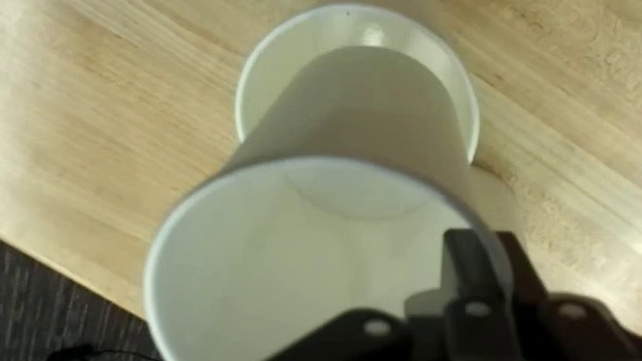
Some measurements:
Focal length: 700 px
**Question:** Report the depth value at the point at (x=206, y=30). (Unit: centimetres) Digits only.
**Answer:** 31.4

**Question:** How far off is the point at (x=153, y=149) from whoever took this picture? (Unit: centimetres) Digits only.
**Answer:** 35.2

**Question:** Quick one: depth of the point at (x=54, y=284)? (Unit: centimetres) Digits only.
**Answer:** 175.6

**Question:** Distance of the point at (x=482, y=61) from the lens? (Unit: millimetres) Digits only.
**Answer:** 297

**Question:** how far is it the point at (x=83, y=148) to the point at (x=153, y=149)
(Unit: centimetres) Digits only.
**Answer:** 3.7

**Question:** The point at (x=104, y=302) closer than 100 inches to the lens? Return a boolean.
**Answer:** true

